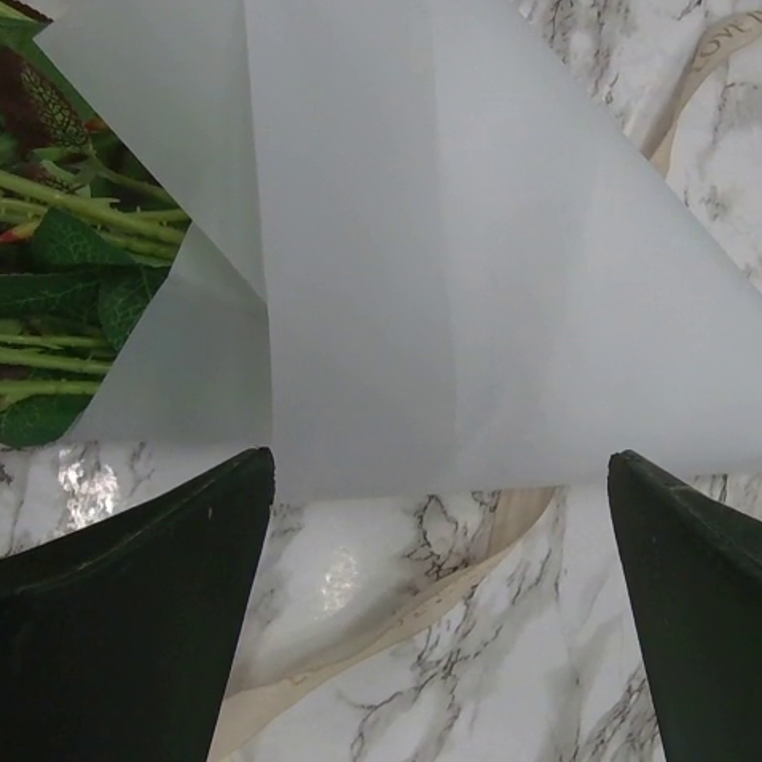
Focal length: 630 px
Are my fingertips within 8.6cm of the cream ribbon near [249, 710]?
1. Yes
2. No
2

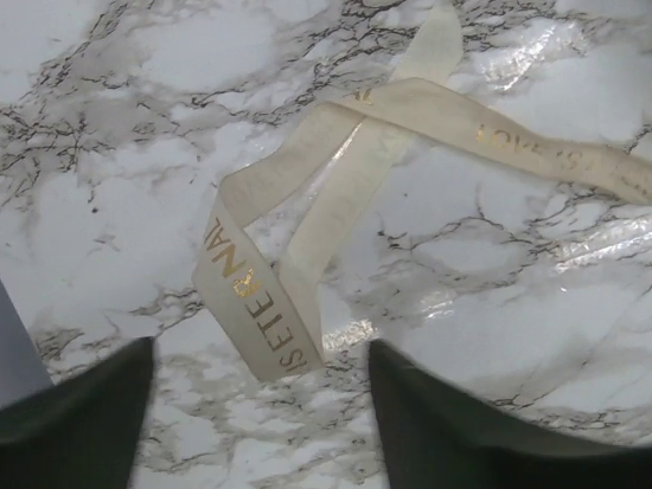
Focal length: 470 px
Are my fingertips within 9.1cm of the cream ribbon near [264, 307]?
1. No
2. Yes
1

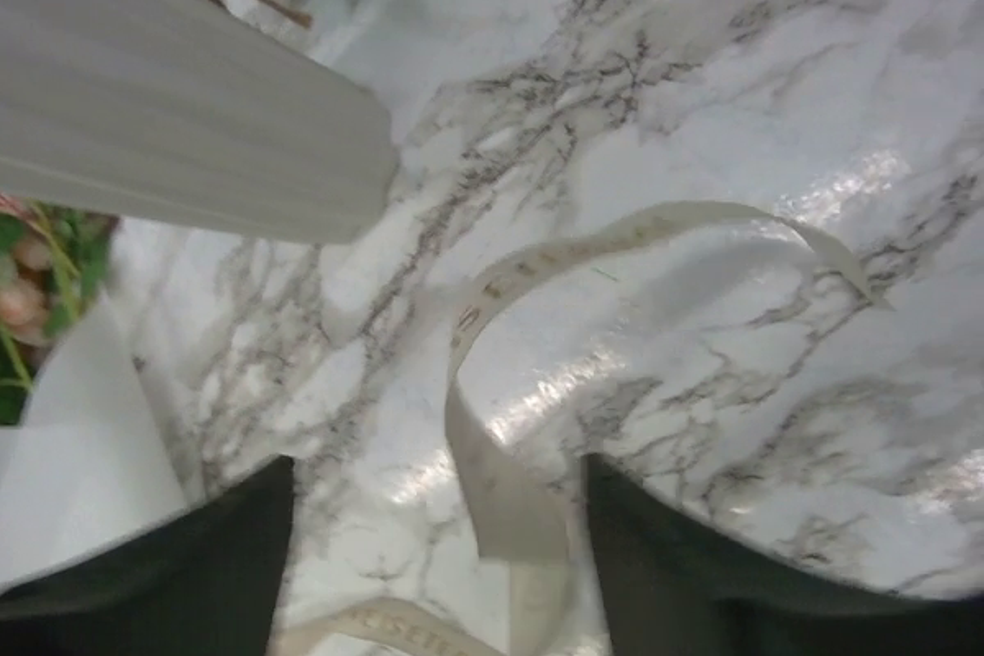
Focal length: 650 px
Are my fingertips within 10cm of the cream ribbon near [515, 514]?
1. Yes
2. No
2

